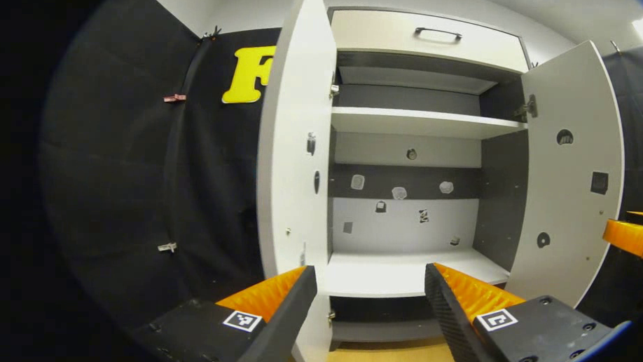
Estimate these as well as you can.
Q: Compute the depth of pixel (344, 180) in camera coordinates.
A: Approximately 726 mm
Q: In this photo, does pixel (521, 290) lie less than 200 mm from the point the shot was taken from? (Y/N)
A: N
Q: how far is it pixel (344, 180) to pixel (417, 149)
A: Approximately 268 mm
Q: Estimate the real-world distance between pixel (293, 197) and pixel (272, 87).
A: Approximately 132 mm
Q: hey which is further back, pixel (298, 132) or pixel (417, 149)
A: Pixel (417, 149)
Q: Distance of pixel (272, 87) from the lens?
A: Approximately 186 mm
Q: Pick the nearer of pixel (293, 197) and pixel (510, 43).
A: Pixel (293, 197)
